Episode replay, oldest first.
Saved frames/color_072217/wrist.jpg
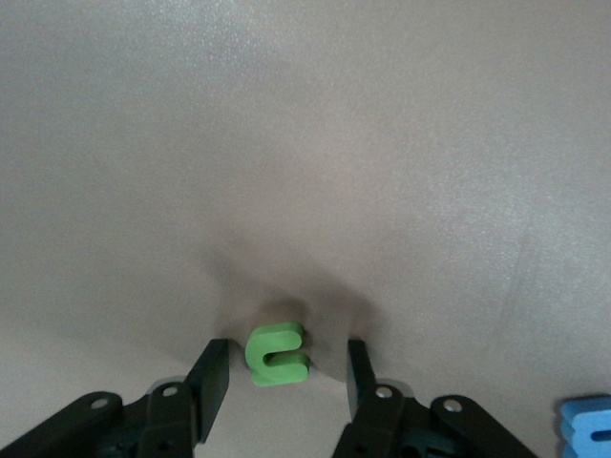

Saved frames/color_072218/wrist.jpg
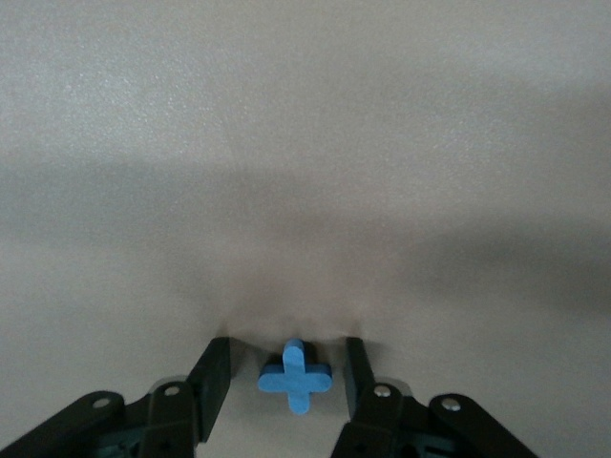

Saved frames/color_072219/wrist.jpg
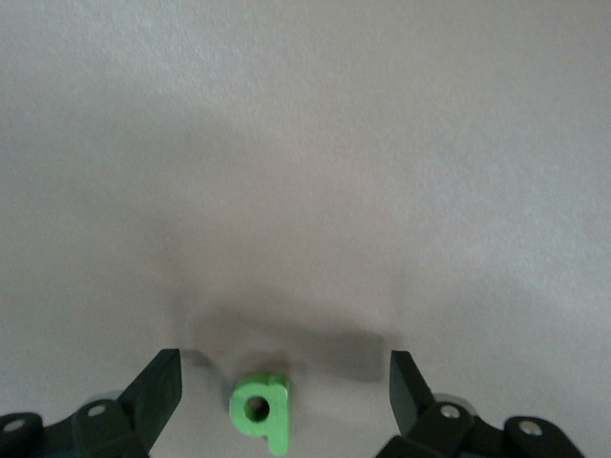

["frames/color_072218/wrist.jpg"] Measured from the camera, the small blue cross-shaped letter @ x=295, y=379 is one hundred forty-six millimetres away.
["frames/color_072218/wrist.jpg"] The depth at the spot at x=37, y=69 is one hundred thirty-nine millimetres.
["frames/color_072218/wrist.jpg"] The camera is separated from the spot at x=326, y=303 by one hundred fifty millimetres.
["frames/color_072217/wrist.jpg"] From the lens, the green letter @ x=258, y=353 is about one hundred forty-eight millimetres away.
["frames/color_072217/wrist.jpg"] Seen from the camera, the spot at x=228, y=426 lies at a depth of one hundred sixty-four millimetres.
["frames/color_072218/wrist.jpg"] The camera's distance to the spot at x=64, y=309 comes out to one hundred fifty-three millimetres.
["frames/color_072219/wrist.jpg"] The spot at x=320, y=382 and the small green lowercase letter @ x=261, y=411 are twenty-eight millimetres apart.
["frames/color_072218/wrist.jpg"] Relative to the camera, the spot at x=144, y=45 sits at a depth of one hundred thirty-seven millimetres.
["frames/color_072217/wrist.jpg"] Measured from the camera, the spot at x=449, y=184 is one hundred thirty-seven millimetres away.
